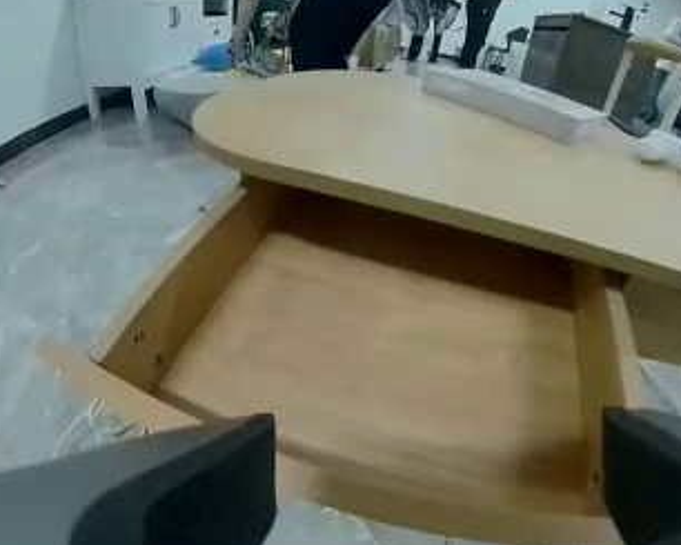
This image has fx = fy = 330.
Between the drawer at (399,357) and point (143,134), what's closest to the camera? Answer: drawer at (399,357)
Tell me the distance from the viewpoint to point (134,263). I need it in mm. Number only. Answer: 882
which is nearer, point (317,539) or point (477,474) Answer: point (477,474)
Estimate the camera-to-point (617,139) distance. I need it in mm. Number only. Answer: 419
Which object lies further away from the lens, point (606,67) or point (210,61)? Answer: point (210,61)
